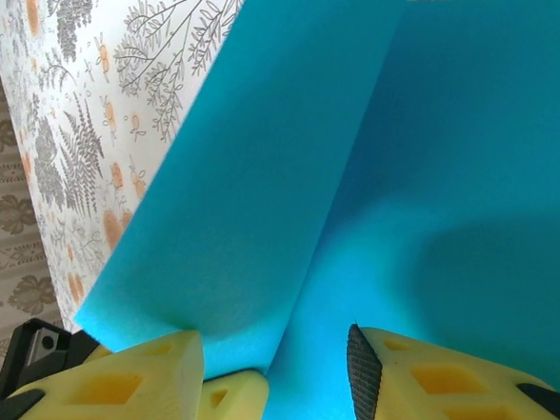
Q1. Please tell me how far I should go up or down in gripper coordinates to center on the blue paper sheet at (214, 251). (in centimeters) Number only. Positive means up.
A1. 2.3

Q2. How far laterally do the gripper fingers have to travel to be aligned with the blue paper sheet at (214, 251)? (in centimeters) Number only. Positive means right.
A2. -1.5

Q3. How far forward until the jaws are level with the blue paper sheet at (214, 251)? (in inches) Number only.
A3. 0.3

